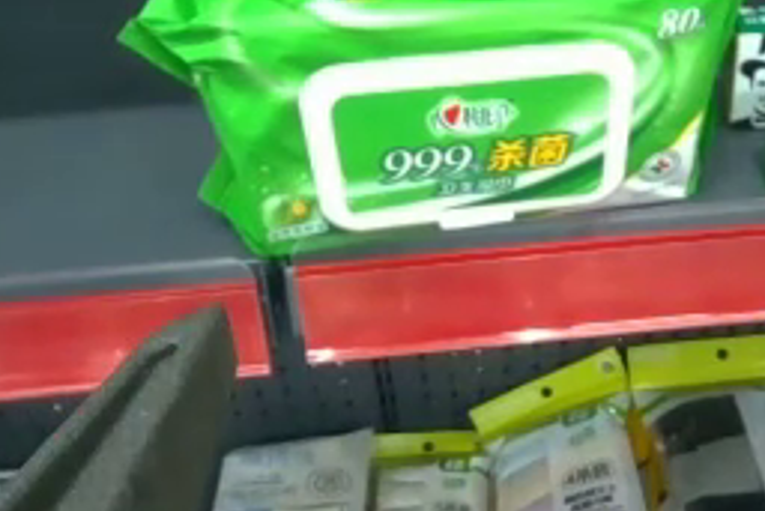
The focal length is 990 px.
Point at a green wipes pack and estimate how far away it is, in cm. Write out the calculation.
Location: (449, 79)
Endpoints: (211, 109), (726, 42)
Span in the image = √((726 − 211)² + (109 − 42)²) = 519 px
Actual span ≈ 17.6 cm
Distance = focal length × actual span / span in the image = 990 × 17.6 / 519 = 33.6 cm
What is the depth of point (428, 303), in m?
0.384
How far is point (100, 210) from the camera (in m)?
0.419
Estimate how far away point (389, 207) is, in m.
0.359
